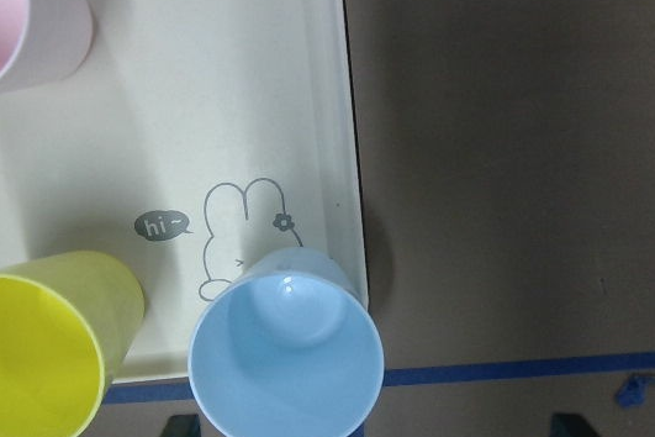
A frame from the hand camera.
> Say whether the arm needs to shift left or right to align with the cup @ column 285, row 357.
Left, as far as I can tell.
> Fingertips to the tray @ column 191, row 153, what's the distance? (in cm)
The fingertips are 18.0 cm from the tray.
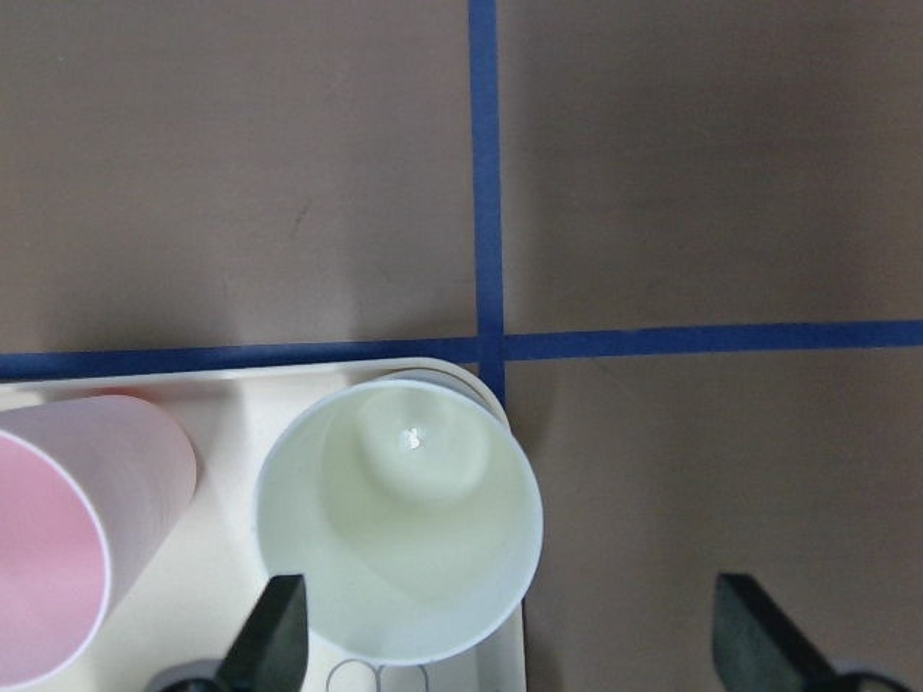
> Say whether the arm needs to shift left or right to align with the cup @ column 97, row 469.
Left, as far as I can tell.
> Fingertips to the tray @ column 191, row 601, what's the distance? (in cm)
The fingertips are 16.7 cm from the tray.
